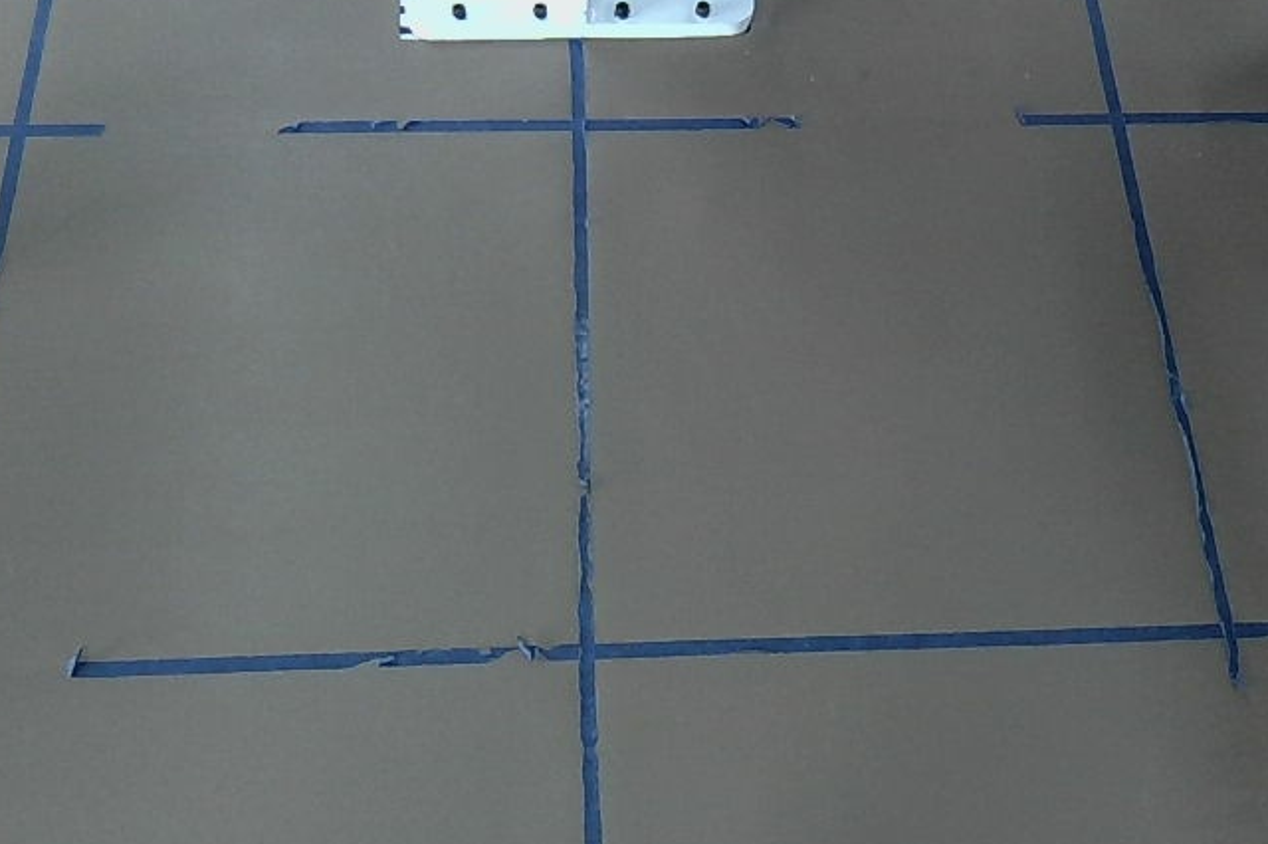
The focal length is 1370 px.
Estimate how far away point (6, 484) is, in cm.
86.5
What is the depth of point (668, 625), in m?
0.84
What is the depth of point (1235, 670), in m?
0.85
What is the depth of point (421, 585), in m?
0.85
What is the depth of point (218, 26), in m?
1.02
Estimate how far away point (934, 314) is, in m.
0.95
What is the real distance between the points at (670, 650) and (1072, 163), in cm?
47.7
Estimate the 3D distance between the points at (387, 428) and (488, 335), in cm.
9.3
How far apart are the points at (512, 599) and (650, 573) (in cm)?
8.7
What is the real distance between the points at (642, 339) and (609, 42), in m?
0.25
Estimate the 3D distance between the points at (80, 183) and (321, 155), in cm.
16.7
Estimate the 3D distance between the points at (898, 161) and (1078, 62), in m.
0.17
